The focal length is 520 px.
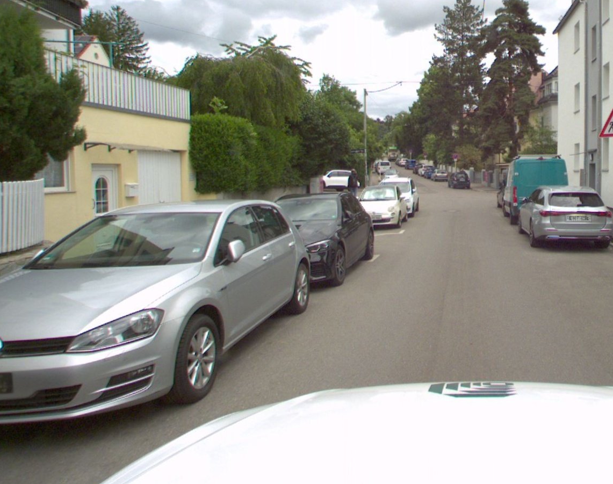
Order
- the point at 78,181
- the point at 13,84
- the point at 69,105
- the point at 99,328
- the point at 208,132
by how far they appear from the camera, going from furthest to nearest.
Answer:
the point at 208,132, the point at 78,181, the point at 69,105, the point at 13,84, the point at 99,328

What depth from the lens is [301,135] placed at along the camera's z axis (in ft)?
76.4

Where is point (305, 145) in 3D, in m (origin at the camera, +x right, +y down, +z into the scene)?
(0.09, -4.22, 23.97)

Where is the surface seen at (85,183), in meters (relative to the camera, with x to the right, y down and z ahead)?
(-4.39, -1.28, 12.82)

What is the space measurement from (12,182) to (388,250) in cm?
707

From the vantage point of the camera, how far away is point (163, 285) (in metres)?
4.27

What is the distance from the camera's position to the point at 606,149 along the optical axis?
17384 millimetres

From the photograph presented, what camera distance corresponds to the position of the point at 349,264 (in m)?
9.46

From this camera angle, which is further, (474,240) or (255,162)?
(255,162)

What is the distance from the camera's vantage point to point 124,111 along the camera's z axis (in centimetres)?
1377

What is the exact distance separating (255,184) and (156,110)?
4481 millimetres

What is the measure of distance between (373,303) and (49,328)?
3955mm

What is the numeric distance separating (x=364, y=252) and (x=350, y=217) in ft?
4.80

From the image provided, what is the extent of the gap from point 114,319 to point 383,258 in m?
7.66

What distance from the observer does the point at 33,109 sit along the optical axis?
28.9 ft

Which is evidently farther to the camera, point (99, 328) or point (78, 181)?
point (78, 181)

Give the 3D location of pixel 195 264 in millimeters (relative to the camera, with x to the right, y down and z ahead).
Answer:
(-816, 158, 4718)

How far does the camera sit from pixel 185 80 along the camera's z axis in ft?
65.8

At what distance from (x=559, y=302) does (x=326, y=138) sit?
18648 millimetres

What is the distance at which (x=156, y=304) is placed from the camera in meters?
4.06

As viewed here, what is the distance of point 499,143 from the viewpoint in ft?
142

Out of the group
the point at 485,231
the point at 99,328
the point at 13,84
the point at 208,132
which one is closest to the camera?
the point at 99,328

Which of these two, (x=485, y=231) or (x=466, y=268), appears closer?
(x=466, y=268)
